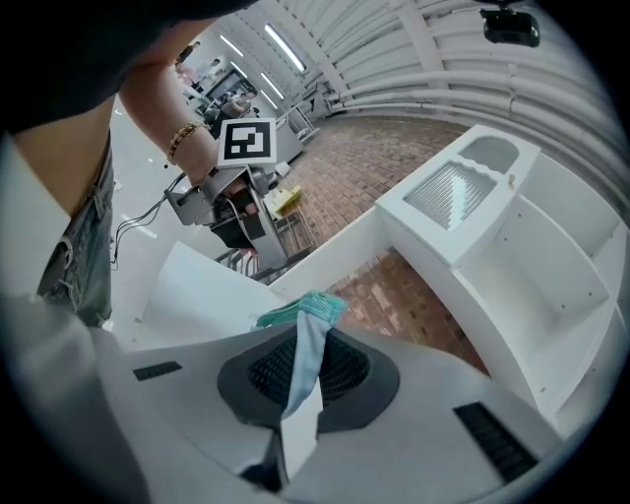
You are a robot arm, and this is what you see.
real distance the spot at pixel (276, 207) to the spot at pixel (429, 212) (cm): 126
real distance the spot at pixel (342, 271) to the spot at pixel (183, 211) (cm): 58
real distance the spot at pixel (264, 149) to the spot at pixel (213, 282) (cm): 39
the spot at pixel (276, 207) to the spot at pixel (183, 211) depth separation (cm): 121
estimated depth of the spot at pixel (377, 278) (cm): 64
